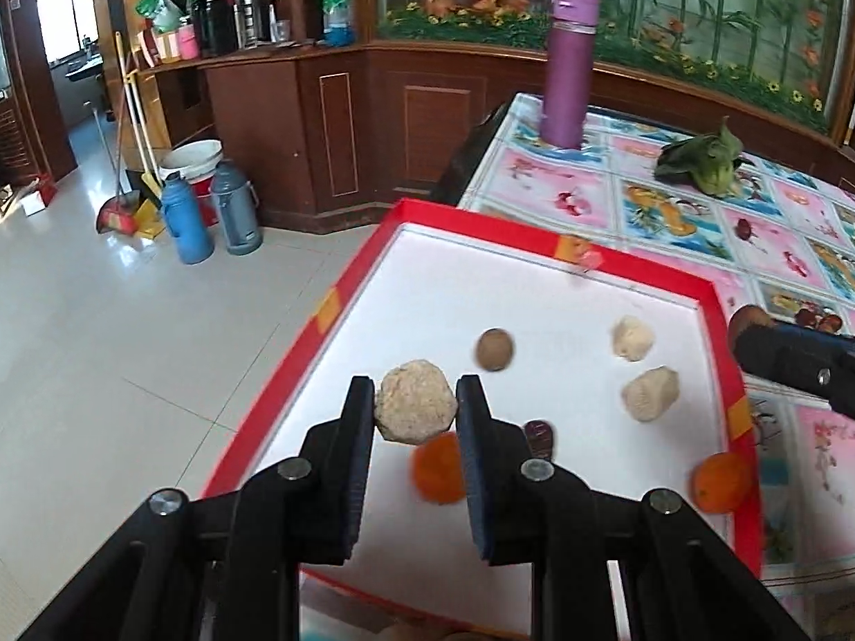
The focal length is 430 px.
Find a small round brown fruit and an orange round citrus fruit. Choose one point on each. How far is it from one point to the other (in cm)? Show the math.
Small round brown fruit: pixel (494, 350), depth ≈ 22.8 cm
Orange round citrus fruit: pixel (721, 478), depth ≈ 15.5 cm
Difference across the image ≈ 12.6 cm
Depth difference = 22.8 − 15.5 = 7.3 cm
Distance = √(difference across the image² + depth difference²) = √(12.6² + 7.3²) = 14.6 cm
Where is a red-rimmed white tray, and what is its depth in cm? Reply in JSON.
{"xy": [437, 274], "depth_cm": 30.0}
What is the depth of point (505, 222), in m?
0.31
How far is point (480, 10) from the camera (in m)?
1.15
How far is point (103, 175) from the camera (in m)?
2.34
